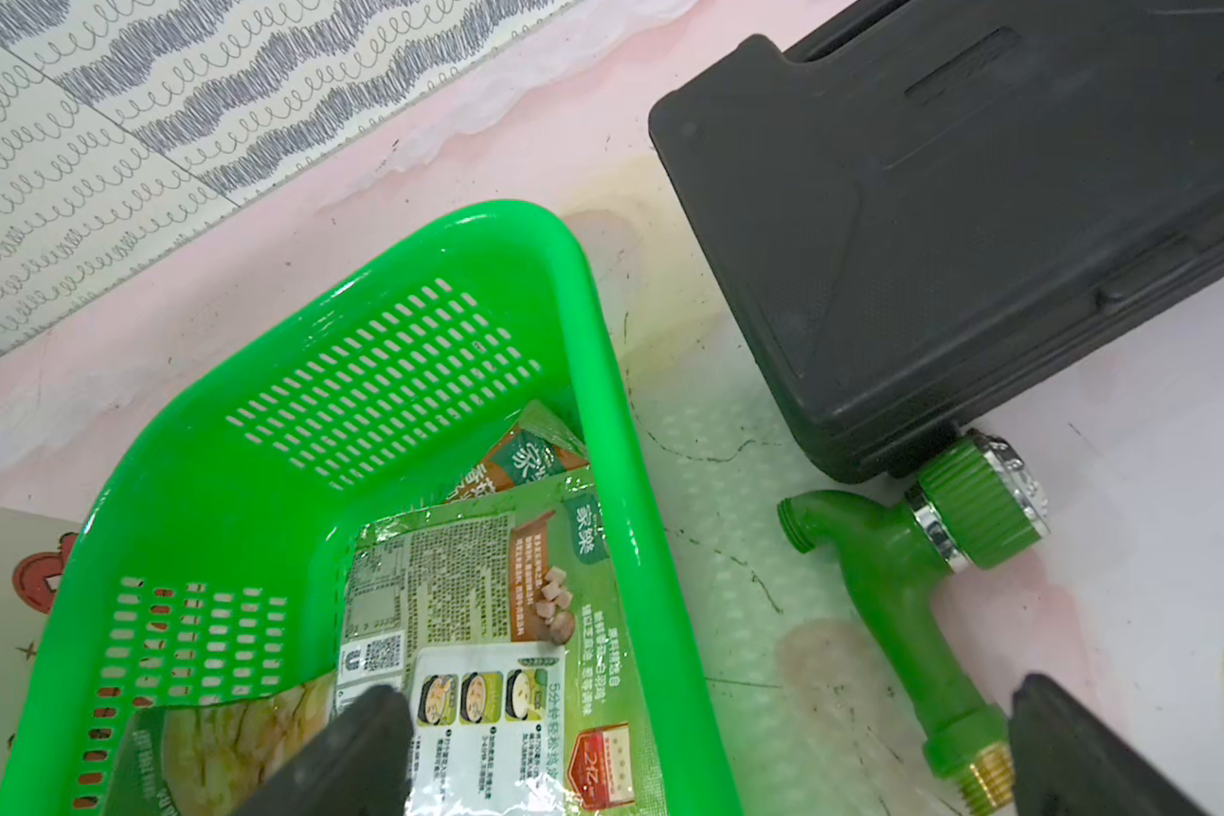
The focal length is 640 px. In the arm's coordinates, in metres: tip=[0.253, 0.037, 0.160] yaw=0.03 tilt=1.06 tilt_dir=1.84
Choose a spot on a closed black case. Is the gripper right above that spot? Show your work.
Closed black case: at (1079, 137)
Where the gripper would land: (877, 746)
Error right in the image ≈ 0.099 m
Error up in the image ≈ 0.158 m
Image right, in the arm's axes = (cos(yaw), sin(yaw)) = (cos(0.03), sin(0.03)) = (1.000, 0.030)
Image up, in the arm's axes = (-sin(yaw), cos(yaw)) = (-0.030, 1.000)
Move = error right × image right + error up × image up = 0.099 × (1.000, 0.030) + 0.158 × (-0.030, 1.000) = (0.094, 0.161) m
Goal = tip + move = (0.253, 0.037) + (0.094, 0.161) = (0.347, 0.198) m
Distance to move = √(0.094² + 0.161²) = 0.186 m
Lined up (within 0.02 m)? 0.186 ≥ 0.02, so no
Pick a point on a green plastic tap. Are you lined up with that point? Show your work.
Green plastic tap: at (911, 580)
Where the gripper would land: (877, 746)
Error right in the image ≈ 0.021 m
Error up in the image ≈ 0.044 m
Image right, in the arm's axes = (cos(yaw), sin(yaw)) = (cos(0.03), sin(0.03)) = (1.000, 0.030)
Image up, in the arm's axes = (-sin(yaw), cos(yaw)) = (-0.030, 1.000)
Move = error right × image right + error up × image up = 0.021 × (1.000, 0.030) + 0.044 × (-0.030, 1.000) = (0.020, 0.045) m
Goal = tip + move = (0.253, 0.037) + (0.020, 0.045) = (0.273, 0.082) m
Distance to move = √(0.020² + 0.045²) = 0.049 m
Lined up (within 0.02 m)? 0.049 ≥ 0.02, so no
